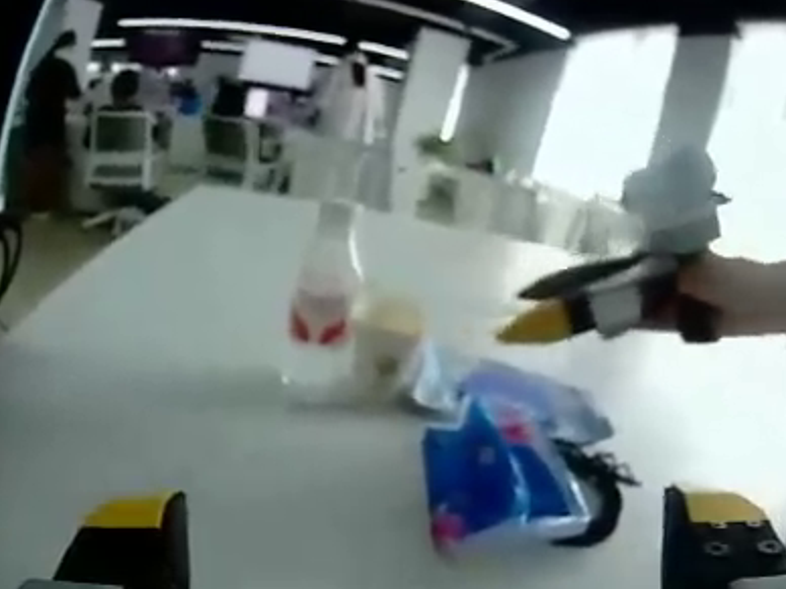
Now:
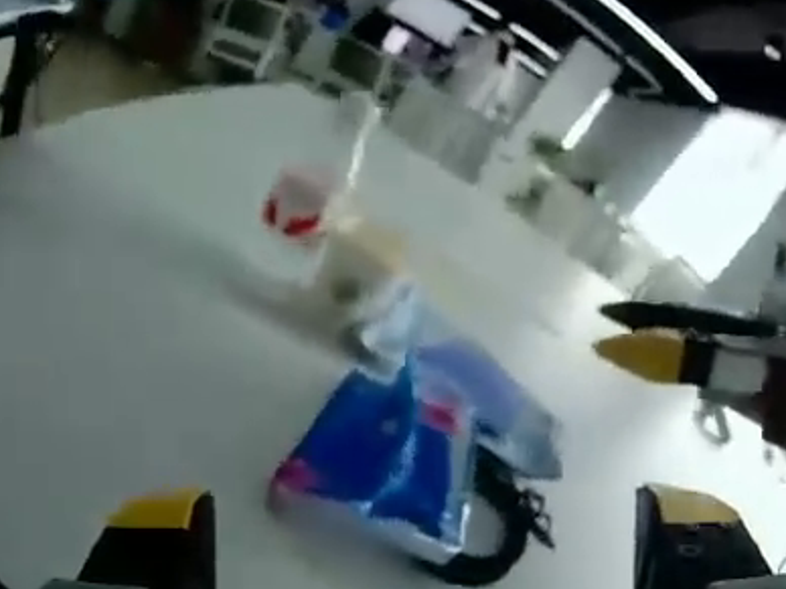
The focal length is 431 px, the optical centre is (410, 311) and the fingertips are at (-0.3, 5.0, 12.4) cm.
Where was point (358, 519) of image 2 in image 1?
[516, 532]
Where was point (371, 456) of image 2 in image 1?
[491, 484]
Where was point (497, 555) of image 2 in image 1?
[605, 511]
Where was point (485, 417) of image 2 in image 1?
[540, 415]
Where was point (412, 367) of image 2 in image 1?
[478, 402]
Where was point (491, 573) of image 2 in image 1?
[608, 525]
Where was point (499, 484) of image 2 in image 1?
[577, 459]
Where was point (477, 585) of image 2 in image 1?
[600, 540]
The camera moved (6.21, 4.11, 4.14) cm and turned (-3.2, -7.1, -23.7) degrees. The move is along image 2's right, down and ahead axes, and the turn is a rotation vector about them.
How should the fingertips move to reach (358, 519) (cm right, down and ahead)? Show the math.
In image 1: (516, 532)
Lens distortion: large, but it has little effect on this depth
Corrected for the turn = (516, 532) rotated by (3.2, 7.1, 23.7) degrees = (475, 542)
Parallax in x = 475 - 358 = 117 px
Pixels from centre = 475 - 410 = 65 px
Depth = (focal length * move right - pixels from centre * move ahead) / parallax = (431 * 6.21 - 65 * 4.14) / 117 = (2676.51 - 269.1) / 117 = 2407.41 / 117 = 20.6 cm
Right of the camera ~ -2.7 cm
Down from the camera ~ 10.9 cm
From the fingertips = (right, down, depth) - fingertips = (-2.7, 10.9, 20.6) - (-0.3, 5.0, 12.4) = (-2.4, 5.9, 8.2) cm
Between the fingers? no
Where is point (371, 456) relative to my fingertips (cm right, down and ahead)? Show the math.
In image 1: (491, 484)
Lens distortion: small
Corrected for the turn = (491, 484) rotated by (3.2, 7.1, 23.7) degrees = (471, 489)
Parallax in x = 471 - 371 = 100 px
Pixels from centre = 471 - 410 = 61 px
Depth = (focal length * move right - pixels from centre * move ahead) / parallax = (431 * 6.21 - 61 * 4.14) / 100 = (2676.51 - 252.54) / 100 = 2423.97 / 100 = 24.2 cm
Right of the camera ~ -2.3 cm
Down from the camera ~ 8.5 cm
From the fingertips = (right, down, depth) - fingertips = (-2.3, 8.5, 24.2) - (-0.3, 5.0, 12.4) = (-2.0, 3.5, 11.8) cm
Between the fingers? no
